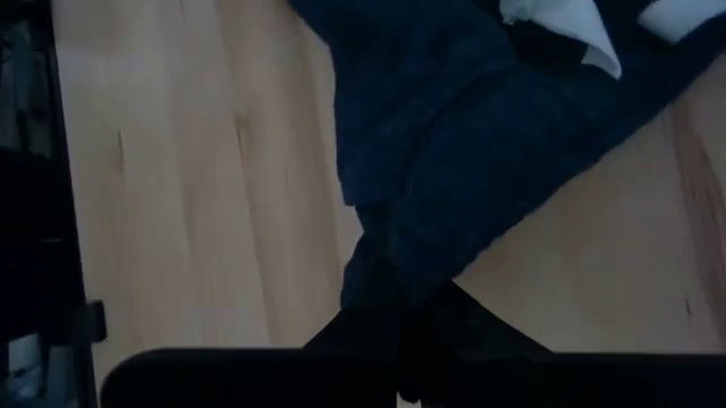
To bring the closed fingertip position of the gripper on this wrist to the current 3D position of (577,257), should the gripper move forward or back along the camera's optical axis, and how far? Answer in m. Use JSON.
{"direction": "forward", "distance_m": 0.027}

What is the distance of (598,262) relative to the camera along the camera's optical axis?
5.25 inches

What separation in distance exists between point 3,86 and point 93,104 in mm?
87

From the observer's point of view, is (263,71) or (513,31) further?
(263,71)

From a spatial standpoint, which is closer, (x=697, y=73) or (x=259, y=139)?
(x=697, y=73)

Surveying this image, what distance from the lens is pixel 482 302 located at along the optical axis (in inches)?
5.89

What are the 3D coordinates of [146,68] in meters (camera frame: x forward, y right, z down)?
(0.231, -0.139, -0.087)

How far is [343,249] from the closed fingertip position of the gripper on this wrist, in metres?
0.069

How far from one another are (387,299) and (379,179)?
0.050 meters

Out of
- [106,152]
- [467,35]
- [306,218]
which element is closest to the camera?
[467,35]

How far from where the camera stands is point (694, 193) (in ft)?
0.402

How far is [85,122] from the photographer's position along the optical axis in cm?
25.5

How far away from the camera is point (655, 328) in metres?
0.126

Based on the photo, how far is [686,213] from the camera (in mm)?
123

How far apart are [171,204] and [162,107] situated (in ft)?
0.198

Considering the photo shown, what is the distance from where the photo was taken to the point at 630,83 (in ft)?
0.379

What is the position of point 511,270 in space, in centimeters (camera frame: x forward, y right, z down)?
(14.5, 5.7, 2.5)

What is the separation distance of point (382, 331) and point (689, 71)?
5.30 inches

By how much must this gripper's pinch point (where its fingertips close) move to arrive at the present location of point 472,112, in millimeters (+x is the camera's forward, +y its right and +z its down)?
(-4, 20, -45)

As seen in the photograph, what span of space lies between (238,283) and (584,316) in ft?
0.537

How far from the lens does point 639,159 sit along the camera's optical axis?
0.422ft

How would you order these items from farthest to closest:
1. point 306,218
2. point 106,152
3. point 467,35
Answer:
point 106,152
point 306,218
point 467,35

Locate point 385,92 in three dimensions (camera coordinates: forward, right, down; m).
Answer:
(0.125, 0.006, -0.039)

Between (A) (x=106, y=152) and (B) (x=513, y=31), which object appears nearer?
(B) (x=513, y=31)

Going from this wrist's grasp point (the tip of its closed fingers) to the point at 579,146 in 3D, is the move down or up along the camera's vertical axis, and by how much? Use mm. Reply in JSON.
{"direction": "up", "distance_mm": 36}

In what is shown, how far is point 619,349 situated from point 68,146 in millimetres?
347

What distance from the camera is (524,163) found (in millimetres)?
103
